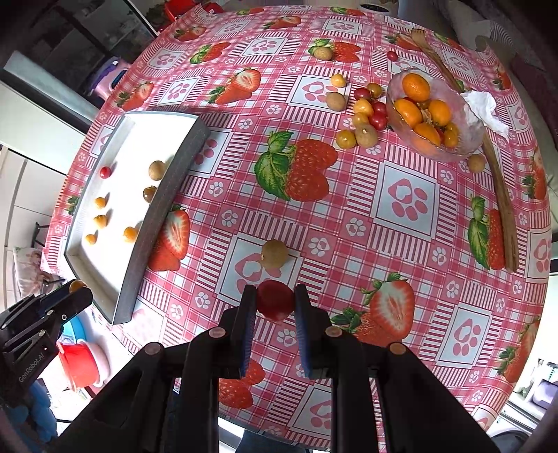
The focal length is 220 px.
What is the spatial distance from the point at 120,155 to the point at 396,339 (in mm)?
477

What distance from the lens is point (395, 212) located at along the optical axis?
0.188 meters

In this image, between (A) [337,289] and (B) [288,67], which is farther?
(B) [288,67]

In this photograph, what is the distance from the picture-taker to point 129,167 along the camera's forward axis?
274mm

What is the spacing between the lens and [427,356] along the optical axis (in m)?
0.155

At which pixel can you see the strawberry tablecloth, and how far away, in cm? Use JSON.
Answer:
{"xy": [405, 195], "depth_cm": 18.8}

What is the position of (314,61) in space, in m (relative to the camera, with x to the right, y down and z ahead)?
(0.062, -0.268, 0.240)

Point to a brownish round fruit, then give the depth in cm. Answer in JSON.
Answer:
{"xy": [274, 254], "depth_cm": 19.1}

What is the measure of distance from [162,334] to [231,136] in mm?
261

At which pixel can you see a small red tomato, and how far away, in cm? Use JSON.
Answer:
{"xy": [274, 300], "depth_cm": 11.3}

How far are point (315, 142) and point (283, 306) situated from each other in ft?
0.596

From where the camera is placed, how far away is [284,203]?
0.700ft

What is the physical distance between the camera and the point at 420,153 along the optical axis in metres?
0.176

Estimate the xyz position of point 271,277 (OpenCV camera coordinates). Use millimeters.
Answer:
(-2, 38, 205)

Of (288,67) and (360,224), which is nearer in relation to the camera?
(360,224)

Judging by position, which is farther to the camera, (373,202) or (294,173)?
(294,173)

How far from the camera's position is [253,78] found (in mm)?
255

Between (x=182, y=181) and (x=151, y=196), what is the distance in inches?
1.72

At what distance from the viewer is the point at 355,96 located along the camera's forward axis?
206 millimetres

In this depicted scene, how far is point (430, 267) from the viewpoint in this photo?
0.170 metres
